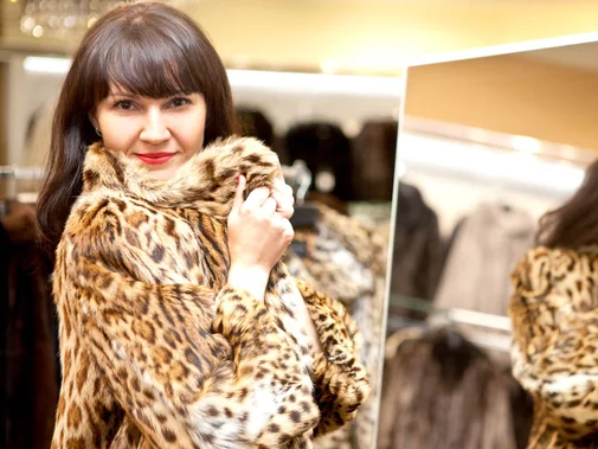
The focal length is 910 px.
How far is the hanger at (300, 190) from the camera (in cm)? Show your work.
Endpoints: (295, 160), (308, 231)
Physical size ≈ 21.0 cm
Size in the image = √((308 − 295)² + (231 − 160)²) = 72 px
Depth = focal length × physical size / size in the image = 910 × 21.0 / 72 = 265.4 cm
